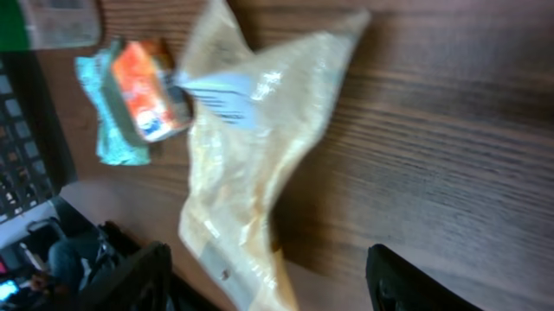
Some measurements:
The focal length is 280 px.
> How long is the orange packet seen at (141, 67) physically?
7.6 cm
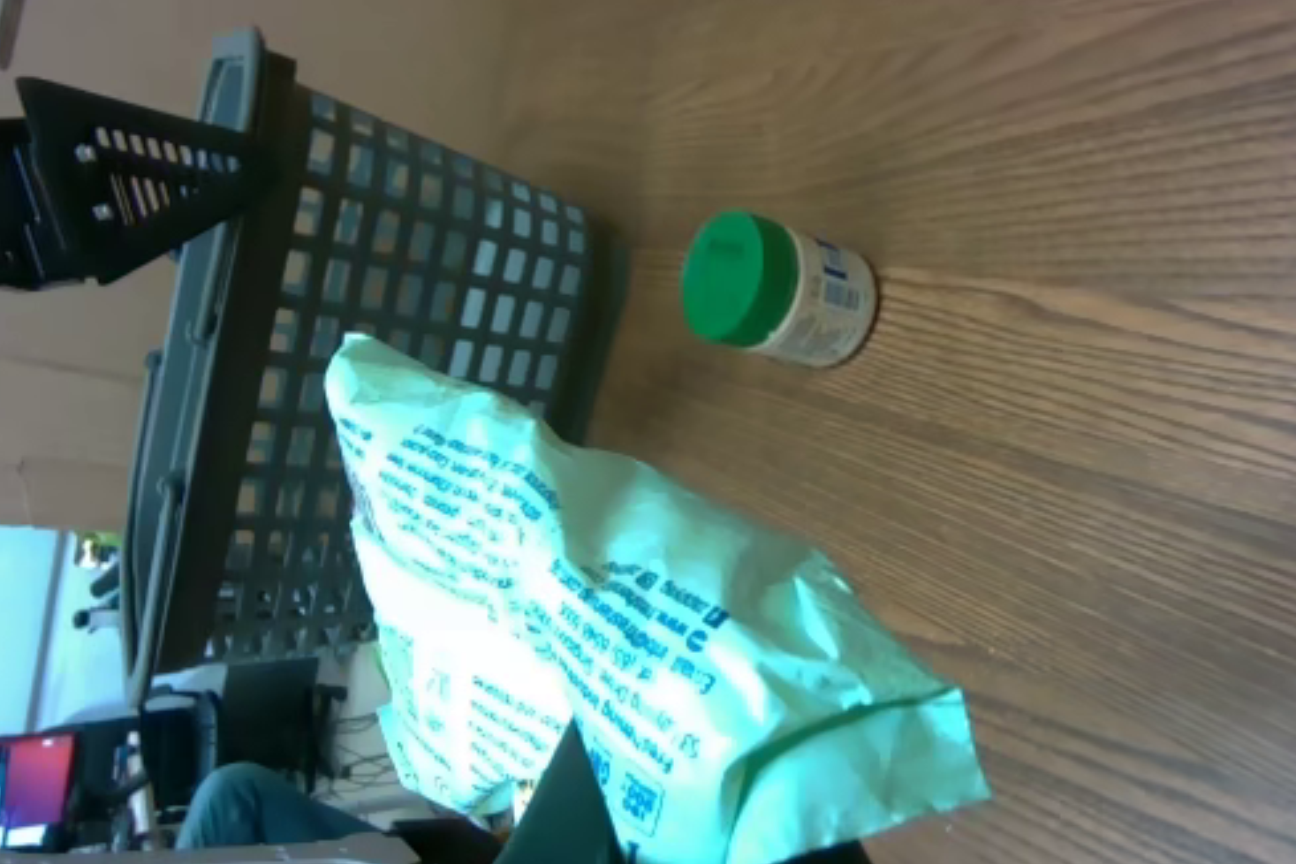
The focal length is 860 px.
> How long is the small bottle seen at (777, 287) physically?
10.1 cm
